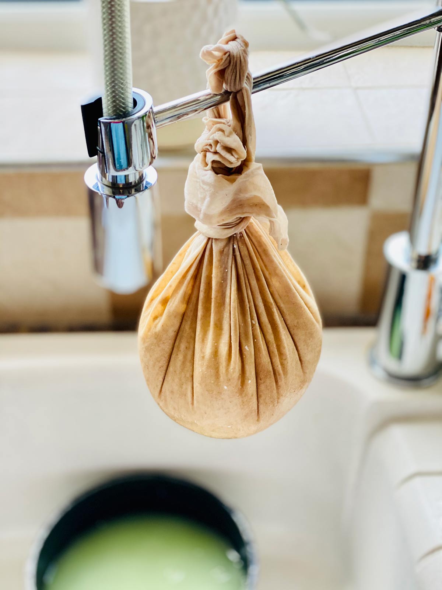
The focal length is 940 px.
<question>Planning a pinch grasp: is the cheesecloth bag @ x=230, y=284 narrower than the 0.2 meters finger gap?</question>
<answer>Yes</answer>
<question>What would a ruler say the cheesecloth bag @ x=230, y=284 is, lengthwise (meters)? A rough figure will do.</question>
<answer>Around 0.25 meters long.</answer>
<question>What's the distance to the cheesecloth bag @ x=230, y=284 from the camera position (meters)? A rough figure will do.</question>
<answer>The cheesecloth bag @ x=230, y=284 sits about 0.57 meters away.</answer>
